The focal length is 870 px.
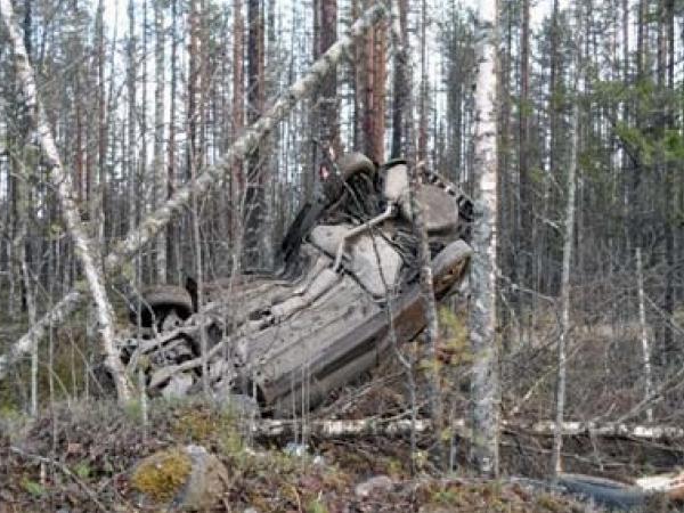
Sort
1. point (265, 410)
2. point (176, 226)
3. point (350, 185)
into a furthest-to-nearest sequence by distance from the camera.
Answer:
point (176, 226) > point (350, 185) > point (265, 410)

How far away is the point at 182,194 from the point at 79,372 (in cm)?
253

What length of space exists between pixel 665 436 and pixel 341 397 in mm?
2898

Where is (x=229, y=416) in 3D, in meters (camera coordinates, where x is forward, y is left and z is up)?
(5.14, 0.66, -0.95)

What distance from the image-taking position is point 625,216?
52.4 feet

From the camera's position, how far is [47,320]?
6443mm

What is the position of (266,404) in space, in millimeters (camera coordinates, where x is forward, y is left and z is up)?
(7142, 623, -1215)

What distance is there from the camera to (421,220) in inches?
248

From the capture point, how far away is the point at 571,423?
749 cm

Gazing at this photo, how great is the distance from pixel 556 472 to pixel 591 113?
26.8 feet

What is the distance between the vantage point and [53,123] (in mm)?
7164

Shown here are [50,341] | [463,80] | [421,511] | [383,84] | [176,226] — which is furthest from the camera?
[463,80]

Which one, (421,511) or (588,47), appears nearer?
(421,511)

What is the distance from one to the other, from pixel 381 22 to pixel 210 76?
324 cm

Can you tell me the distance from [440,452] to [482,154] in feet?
7.04

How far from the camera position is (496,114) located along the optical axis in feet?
20.8

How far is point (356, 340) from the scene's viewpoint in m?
7.75

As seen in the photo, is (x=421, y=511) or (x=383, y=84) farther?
(x=383, y=84)

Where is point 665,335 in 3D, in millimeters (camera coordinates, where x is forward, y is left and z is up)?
(10950, -4130, -1013)

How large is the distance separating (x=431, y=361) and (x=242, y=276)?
9.63 feet

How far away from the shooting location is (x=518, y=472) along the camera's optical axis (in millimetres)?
7149

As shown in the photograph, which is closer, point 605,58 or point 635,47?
point 605,58

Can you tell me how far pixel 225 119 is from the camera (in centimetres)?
807
